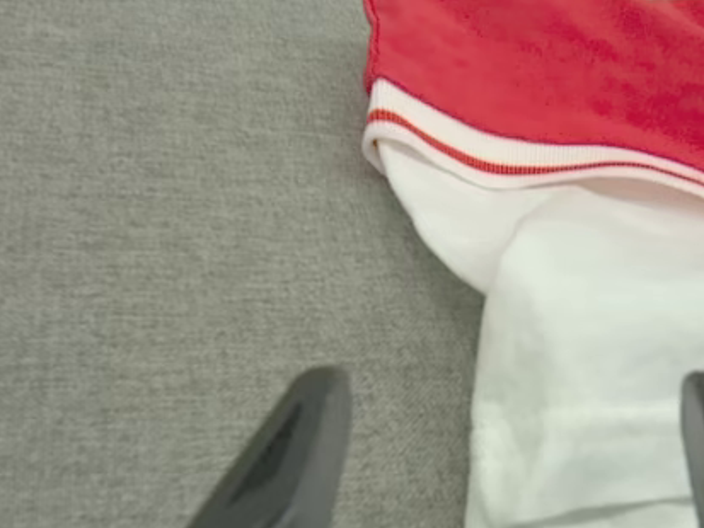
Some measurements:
[request] Tell me how far into the scene point (261, 387) sits, measured from the camera. I need it in cm. Digits only.
[reply] 15.0
[request] How far back is point (230, 2) relative to point (580, 392), as seen by the camera, in cm? Digits only.
[reply] 11.3
[request] Compute the depth of point (173, 80) in camera coordinates. I need it in cm. Digits only.
[reply] 21.2
